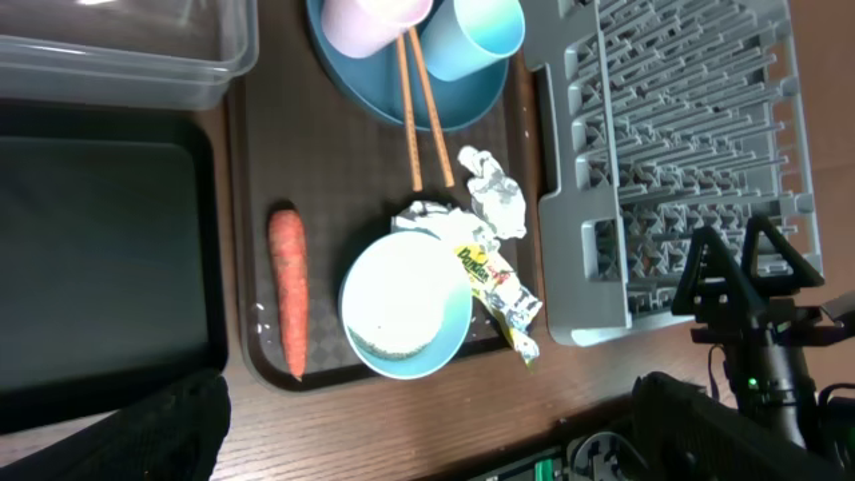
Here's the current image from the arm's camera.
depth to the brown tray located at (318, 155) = 37.4 centimetres.
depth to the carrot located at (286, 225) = 33.0 centimetres.
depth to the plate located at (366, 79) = 39.8 centimetres.
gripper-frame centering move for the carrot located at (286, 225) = Left: 11.0 centimetres / down: 6.2 centimetres.
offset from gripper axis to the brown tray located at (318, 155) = Left: 9.7 centimetres / down: 2.6 centimetres.
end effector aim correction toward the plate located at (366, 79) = Left: 5.9 centimetres / up: 3.1 centimetres.
